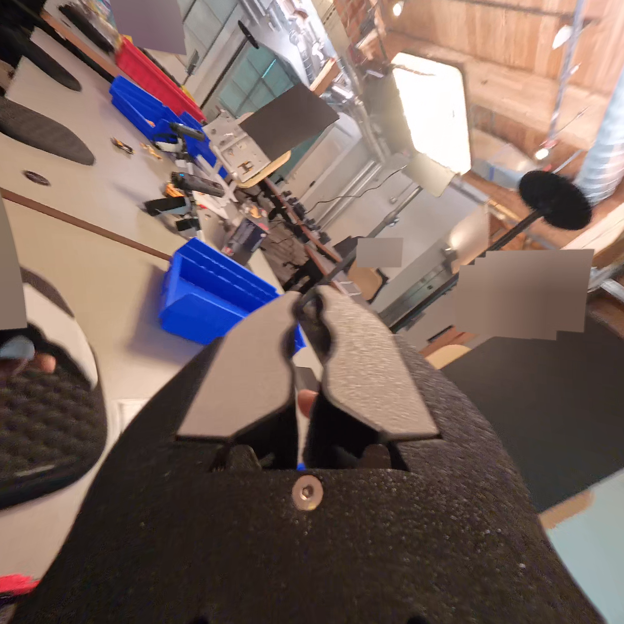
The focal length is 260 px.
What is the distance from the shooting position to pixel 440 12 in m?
3.14

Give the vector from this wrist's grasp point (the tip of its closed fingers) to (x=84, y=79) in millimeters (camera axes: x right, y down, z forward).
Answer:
(-846, -857, 833)

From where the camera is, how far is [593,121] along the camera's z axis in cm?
236.9

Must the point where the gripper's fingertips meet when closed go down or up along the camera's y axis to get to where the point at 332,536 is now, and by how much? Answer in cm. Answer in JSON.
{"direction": "down", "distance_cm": 4.8}

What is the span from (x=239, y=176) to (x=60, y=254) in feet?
2.35

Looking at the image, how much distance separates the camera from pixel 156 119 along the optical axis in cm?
125.7

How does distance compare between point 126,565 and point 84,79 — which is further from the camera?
point 84,79

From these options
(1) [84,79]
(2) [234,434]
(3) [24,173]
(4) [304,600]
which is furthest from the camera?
(1) [84,79]

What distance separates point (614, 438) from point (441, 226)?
5.09 meters

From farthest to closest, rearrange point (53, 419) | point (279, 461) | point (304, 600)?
point (279, 461)
point (53, 419)
point (304, 600)

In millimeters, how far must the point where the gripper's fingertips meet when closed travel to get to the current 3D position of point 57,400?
315

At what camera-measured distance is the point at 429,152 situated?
781 mm

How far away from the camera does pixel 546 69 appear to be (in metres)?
2.64

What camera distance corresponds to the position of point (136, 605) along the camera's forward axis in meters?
0.04

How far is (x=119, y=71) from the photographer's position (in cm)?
116.7

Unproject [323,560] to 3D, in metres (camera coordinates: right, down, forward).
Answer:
(0.002, 0.040, 0.042)

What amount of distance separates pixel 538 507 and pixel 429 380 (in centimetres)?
62.3

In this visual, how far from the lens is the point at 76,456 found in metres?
0.26

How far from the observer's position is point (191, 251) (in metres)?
0.58

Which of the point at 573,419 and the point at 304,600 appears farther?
the point at 573,419

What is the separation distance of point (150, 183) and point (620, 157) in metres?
2.97

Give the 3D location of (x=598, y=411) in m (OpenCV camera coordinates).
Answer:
(0.530, 0.184, 0.484)

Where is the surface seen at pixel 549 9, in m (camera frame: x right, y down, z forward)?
(2.047, -2.605, 2.258)

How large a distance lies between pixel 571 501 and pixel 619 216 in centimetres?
284.8

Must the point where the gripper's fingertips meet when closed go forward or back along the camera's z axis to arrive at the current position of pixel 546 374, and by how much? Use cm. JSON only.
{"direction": "forward", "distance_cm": 38.7}

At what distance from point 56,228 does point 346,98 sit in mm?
5552

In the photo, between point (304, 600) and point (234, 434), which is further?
point (234, 434)
